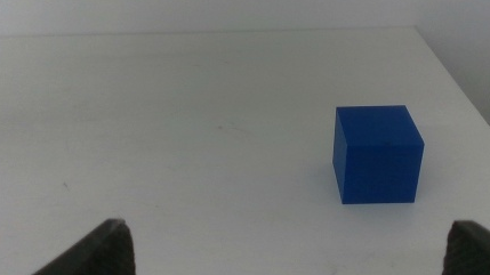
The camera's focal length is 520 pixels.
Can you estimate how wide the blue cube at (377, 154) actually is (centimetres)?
6.2 cm.
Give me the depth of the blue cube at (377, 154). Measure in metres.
0.342 m.
